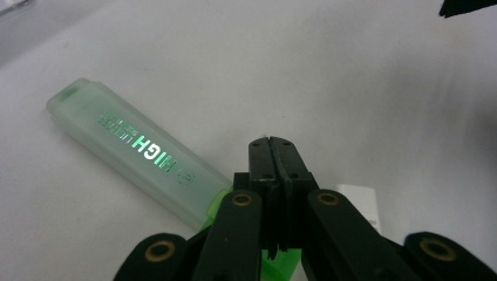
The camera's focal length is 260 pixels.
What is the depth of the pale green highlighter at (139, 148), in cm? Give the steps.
Actual size ≈ 2.4 cm
Opposite edges: (121, 173), (156, 127)
Size in the image = sqrt((156 - 121)^2 + (173 - 127)^2) = 58 px
Depth = focal length * actual size / size in the image = 260 * 2.4 / 58 = 10.8 cm
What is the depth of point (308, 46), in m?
0.17
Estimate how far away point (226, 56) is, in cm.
15.0
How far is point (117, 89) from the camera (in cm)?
12.5
